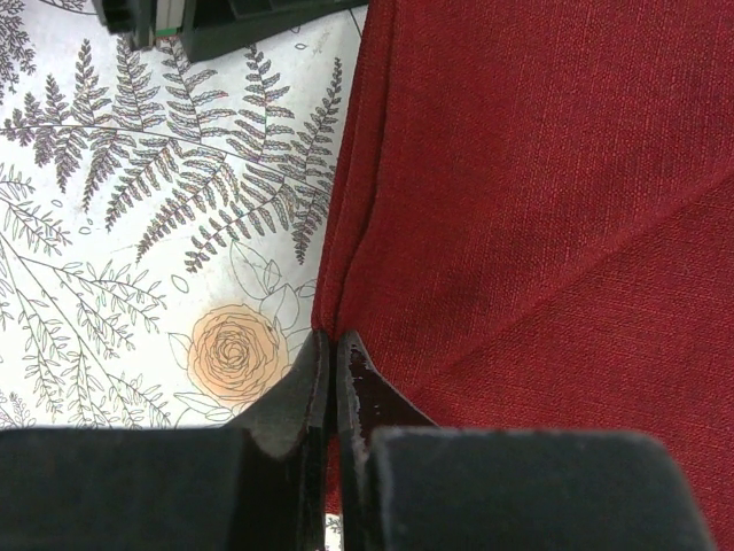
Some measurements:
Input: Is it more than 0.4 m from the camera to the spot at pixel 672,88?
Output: no
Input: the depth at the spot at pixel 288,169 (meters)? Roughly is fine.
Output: 0.19 m
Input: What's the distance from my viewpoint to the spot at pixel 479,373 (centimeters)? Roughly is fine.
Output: 18 cm
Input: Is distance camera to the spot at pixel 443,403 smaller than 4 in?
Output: no
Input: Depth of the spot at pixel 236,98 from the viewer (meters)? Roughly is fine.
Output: 0.19 m
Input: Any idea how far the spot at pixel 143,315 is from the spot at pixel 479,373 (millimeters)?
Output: 133 mm
